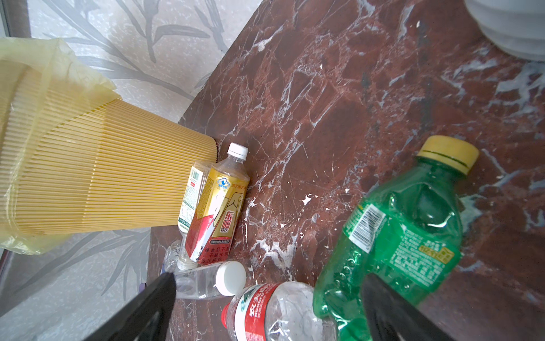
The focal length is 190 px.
The yellow cap at (449, 153) sideways from the fingers: how far? Tell me briefly. From here, 125 mm right.
From the tips of the fingers, how far forward along the approach axis is the yellow cap at (449, 153)? Tell me briefly. Roughly 57 mm.
